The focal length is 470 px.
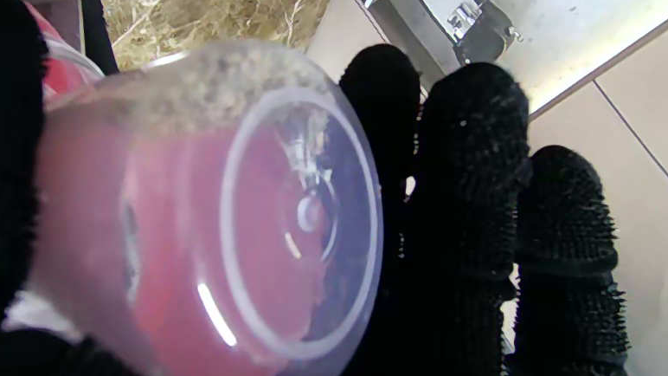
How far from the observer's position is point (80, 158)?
6.2 centimetres

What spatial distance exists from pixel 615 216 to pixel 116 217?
0.687 metres

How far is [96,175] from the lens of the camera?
0.061 meters

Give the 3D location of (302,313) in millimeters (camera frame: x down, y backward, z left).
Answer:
(20, -79, 5)

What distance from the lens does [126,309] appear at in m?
0.063

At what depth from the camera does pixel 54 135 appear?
0.063 m

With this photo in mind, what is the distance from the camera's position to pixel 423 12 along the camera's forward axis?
2.430ft

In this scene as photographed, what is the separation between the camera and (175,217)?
0.064 m

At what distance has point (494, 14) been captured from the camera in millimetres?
647

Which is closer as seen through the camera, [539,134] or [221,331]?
[221,331]

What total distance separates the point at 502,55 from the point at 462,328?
2.119 feet

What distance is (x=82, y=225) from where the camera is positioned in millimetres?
61

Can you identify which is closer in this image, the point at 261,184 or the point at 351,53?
the point at 261,184

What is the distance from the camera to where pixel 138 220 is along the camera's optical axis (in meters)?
0.062

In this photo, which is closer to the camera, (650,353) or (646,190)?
(646,190)

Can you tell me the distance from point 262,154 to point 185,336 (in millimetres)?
28

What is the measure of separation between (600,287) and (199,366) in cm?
8.7

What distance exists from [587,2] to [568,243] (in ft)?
1.797

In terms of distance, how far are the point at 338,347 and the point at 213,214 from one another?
36 mm

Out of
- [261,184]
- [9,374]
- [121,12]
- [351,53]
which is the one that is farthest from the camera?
[351,53]

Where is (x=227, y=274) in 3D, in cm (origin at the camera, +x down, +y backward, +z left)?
(1.2, -6.7, 1.5)

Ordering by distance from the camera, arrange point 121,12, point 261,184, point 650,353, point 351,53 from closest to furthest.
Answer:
point 261,184
point 121,12
point 650,353
point 351,53

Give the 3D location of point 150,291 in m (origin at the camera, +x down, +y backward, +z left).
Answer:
(0.014, -0.063, 0.025)
